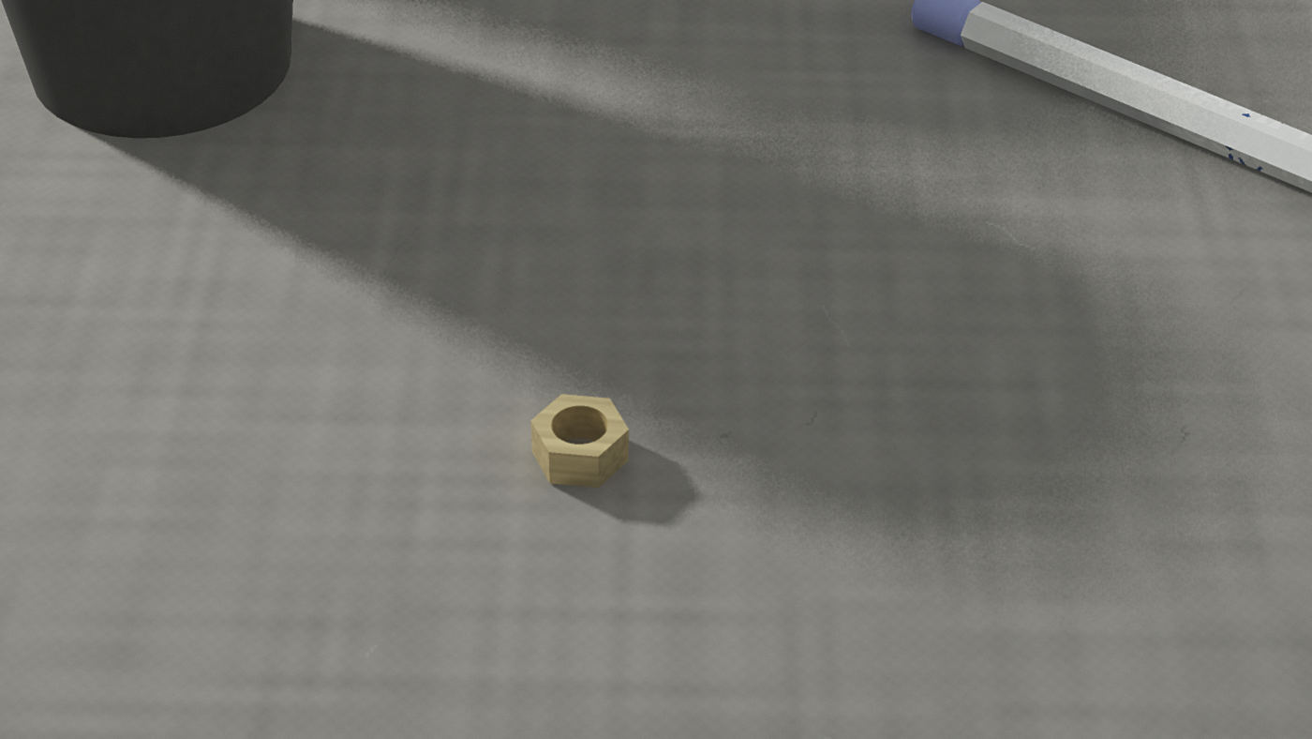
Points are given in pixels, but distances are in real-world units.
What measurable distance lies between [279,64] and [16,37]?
0.046 metres

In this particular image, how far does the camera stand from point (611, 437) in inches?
13.21

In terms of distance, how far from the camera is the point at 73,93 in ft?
1.303

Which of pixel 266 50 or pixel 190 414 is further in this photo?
pixel 266 50

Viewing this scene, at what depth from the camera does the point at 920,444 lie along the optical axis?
34.5cm

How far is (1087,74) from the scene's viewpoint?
1.341ft

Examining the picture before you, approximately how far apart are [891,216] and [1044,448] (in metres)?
0.061

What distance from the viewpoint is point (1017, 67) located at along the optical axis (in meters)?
0.419

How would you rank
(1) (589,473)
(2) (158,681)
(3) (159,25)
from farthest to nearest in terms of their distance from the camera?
1. (3) (159,25)
2. (1) (589,473)
3. (2) (158,681)

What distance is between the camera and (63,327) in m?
0.363

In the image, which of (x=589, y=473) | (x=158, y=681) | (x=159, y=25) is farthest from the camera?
(x=159, y=25)

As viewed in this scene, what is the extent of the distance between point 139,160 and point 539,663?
0.138 metres

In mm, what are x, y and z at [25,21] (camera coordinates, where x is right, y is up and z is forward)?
(-109, 60, 390)

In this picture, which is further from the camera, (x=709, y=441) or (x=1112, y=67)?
(x=1112, y=67)

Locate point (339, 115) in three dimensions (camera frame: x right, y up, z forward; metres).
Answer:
(-0.057, 0.046, 0.408)

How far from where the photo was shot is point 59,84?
1.303 ft

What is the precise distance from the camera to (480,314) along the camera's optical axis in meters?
0.367

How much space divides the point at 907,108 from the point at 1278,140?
0.066 metres

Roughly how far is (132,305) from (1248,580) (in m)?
0.181

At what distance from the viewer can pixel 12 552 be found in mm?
326

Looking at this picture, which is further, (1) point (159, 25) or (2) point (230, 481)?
(1) point (159, 25)

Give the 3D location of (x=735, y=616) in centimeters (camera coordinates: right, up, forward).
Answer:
(1.1, -3.5, 31.8)
